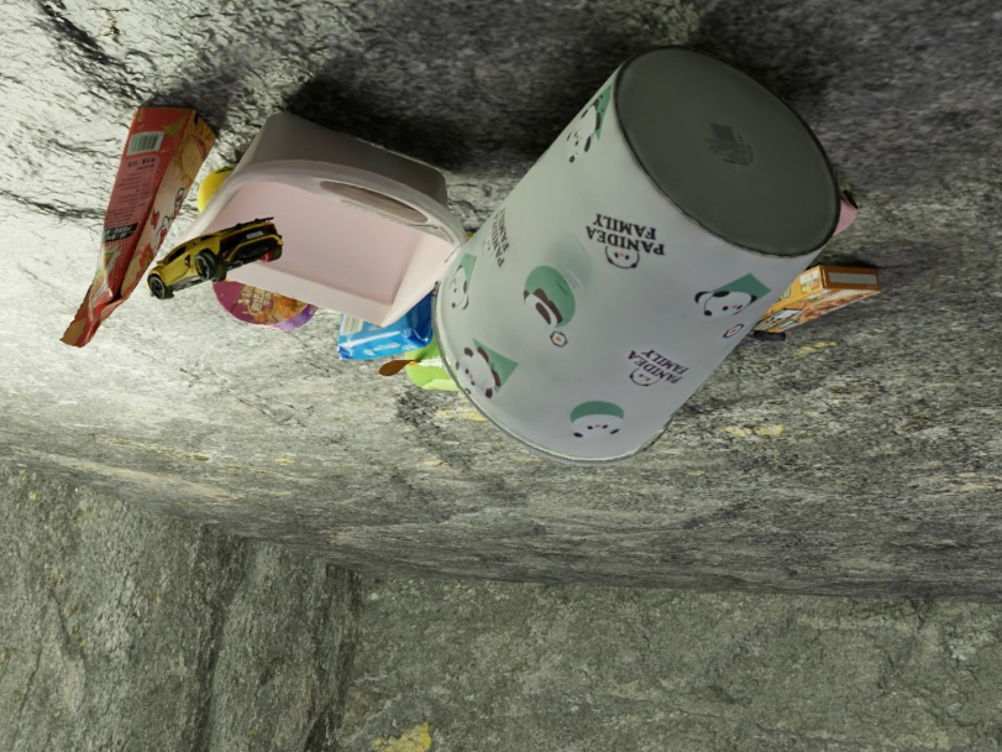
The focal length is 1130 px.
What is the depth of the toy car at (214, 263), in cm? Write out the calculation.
Endpoints: (146, 281), (281, 237)
True size ≈ 12.0 cm
Size in pixels = sqrt((281 - 146)^2 + (281 - 237)^2) = 142 px
Depth = focal length * true size / size in pixels = 1130 * 12.0 / 142 = 95.5 cm
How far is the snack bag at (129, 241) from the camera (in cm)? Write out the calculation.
Endpoints: (184, 107), (67, 344)
True size ≈ 22.6 cm
Size in pixels = sqrt((184 - 67)^2 + (344 - 107)^2) = 264 px
Depth = focal length * true size / size in pixels = 1130 * 22.6 / 264 = 96.7 cm
